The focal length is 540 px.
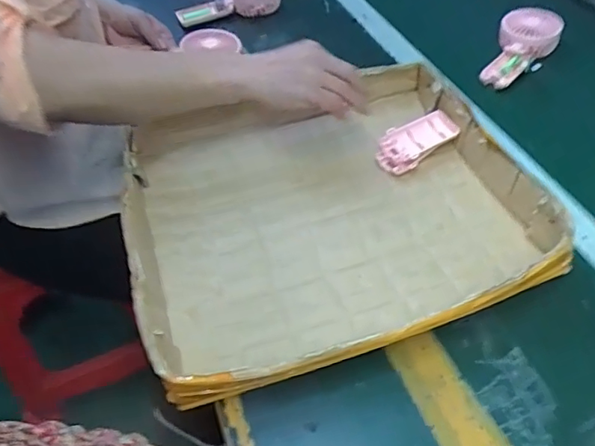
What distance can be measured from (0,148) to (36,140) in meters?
0.050

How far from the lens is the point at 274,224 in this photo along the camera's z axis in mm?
618

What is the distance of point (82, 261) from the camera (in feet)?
3.256

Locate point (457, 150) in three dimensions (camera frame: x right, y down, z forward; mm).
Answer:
(202, -91, 669)

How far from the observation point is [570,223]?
498 mm

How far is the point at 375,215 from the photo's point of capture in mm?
621

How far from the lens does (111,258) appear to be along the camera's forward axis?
0.991 metres

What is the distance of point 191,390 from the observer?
0.448 metres

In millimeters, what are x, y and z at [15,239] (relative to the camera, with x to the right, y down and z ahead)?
(-482, 27, 948)

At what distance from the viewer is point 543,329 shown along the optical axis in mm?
502

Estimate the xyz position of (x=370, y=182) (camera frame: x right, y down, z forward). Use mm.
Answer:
(92, -51, 667)

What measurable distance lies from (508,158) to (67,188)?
65.3cm

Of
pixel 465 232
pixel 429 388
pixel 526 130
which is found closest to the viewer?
pixel 429 388

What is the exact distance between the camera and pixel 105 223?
3.077ft

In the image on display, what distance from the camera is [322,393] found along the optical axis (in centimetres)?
47.3

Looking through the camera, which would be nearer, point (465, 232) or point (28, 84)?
point (28, 84)

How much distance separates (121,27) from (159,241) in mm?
434

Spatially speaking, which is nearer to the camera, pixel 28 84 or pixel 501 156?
pixel 28 84

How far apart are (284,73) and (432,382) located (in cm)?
35.6

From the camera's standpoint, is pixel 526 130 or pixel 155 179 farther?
pixel 526 130

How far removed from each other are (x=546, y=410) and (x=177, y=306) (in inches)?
13.90

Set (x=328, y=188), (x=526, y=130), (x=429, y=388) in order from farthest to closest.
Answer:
1. (x=526, y=130)
2. (x=328, y=188)
3. (x=429, y=388)

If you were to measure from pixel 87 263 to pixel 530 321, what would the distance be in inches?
30.55
